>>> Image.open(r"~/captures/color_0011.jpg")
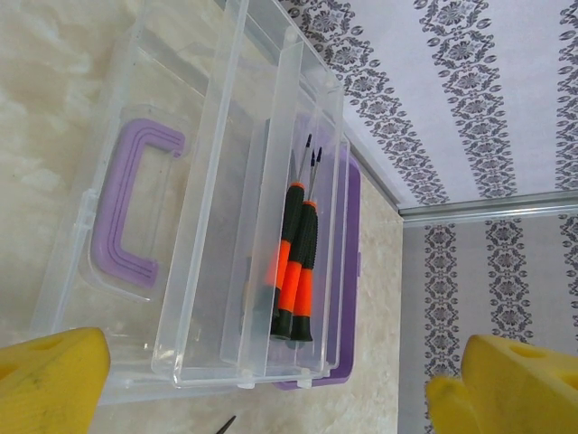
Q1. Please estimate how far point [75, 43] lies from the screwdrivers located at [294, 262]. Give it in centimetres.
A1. 21.8 cm

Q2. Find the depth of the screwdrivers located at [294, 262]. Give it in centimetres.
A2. 23.3 cm

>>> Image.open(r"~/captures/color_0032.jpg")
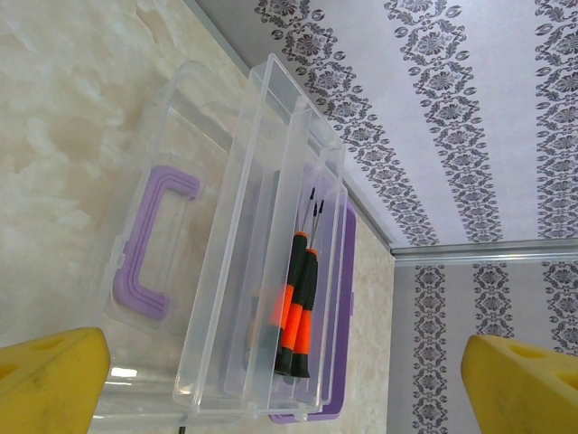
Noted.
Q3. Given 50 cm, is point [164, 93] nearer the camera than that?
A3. yes

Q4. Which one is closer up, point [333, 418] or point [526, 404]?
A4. point [526, 404]

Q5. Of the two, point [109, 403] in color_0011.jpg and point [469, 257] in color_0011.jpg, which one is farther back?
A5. point [469, 257] in color_0011.jpg

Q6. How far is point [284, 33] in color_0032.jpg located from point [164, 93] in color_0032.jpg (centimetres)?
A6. 18.5 cm

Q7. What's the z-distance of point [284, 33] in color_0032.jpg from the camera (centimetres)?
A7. 42.7 cm

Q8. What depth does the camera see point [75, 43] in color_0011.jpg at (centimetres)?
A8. 24.9 cm

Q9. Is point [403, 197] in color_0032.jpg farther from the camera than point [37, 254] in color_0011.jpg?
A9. yes

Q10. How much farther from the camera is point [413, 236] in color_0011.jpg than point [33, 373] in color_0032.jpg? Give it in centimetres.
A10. 81.4 cm

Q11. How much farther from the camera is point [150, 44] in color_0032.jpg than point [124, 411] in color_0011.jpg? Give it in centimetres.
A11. 6.8 cm

